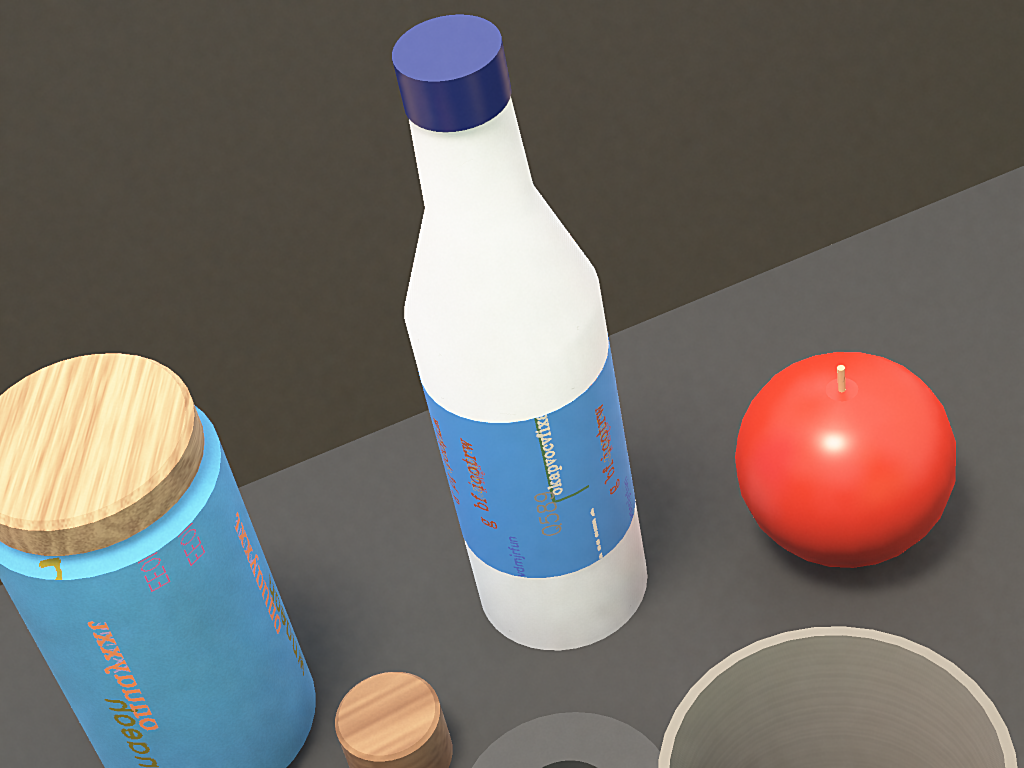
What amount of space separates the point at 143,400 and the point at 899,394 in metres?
0.245

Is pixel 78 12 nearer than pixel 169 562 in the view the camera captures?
No

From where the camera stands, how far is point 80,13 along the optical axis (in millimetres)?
979

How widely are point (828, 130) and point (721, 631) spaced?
0.659m

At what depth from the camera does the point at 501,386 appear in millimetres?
558

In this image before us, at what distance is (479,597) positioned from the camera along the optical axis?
0.672m

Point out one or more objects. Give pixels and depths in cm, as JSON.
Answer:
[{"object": "cylinder", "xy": [393, 724], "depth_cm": 60.8}]

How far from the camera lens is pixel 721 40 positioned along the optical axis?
3.794 ft

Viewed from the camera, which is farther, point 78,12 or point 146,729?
point 78,12

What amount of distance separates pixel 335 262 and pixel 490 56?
653mm

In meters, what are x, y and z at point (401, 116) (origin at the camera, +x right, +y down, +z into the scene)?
(-0.064, -0.155, 1.099)

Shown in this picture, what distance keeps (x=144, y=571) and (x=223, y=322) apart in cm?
61.6

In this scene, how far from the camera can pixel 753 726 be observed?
0.533 meters

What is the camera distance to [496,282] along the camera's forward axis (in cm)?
54.1

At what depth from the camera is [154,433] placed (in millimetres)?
541

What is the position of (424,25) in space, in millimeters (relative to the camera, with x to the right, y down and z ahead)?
(-24, -98, 518)

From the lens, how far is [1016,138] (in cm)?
131.4

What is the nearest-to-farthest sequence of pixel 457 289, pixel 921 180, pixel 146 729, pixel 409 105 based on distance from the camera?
pixel 409 105
pixel 457 289
pixel 146 729
pixel 921 180
